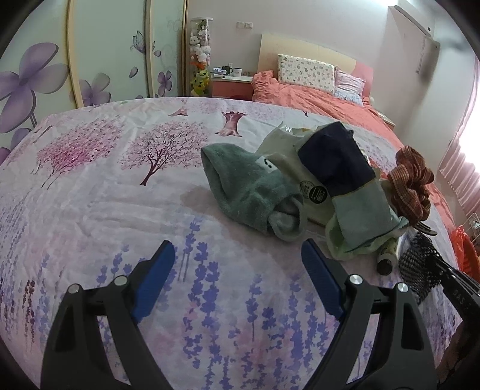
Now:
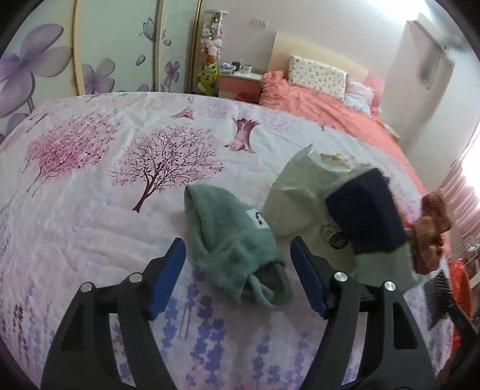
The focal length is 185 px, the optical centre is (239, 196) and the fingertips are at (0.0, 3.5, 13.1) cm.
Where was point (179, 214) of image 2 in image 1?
[179, 183]
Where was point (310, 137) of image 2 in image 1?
[293, 121]
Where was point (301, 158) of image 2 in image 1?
[274, 132]
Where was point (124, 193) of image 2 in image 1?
[132, 174]
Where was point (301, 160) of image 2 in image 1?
[274, 133]
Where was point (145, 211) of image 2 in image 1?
[151, 184]
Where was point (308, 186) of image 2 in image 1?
[282, 151]
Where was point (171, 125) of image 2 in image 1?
[169, 122]
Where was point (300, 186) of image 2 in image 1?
[275, 152]
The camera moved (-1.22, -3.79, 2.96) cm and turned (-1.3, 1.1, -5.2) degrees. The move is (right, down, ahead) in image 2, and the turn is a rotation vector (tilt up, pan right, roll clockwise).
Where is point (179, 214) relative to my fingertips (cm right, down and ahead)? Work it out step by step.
Same point in image 1: (179, 183)
Lens distortion: small
Without the rotation = (179, 183) rotated by (1.3, -1.1, 5.2) degrees = (177, 173)
Shift in y = 173 − 214 = -41 px
Pixels from centre = 173 − 196 = -23 px
Depth = (focal length × move down − pixels from centre × move ahead) ÷ shift = (185 × (-3.79) − (-23) × 2.96) ÷ (-41) = (-701.15 − (-68.08)) ÷ (-41) = -633.07 ÷ (-41) = 15.4 cm
Right of the camera ≈ -5.2 cm
Down from the camera ≈ 1.6 cm
Offset = (right, down, depth) − fingertips = (-5.2, 1.6, 15.4) − (0.0, 3.5, 13.1) = (-5.2, -1.9, 2.3) cm
Between the fingers? no
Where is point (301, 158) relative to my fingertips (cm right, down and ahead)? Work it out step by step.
Same point in image 1: (274, 132)
Lens distortion: too large to triangulate
Depth ≈ 15.2 cm
Right of the camera ≈ 5.4 cm
Down from the camera ≈ -3.3 cm
Offset = (right, down, depth) − fingertips = (5.4, -3.3, 15.2) − (0.0, 3.5, 13.1) = (5.4, -6.8, 2.1) cm
Between the fingers? no
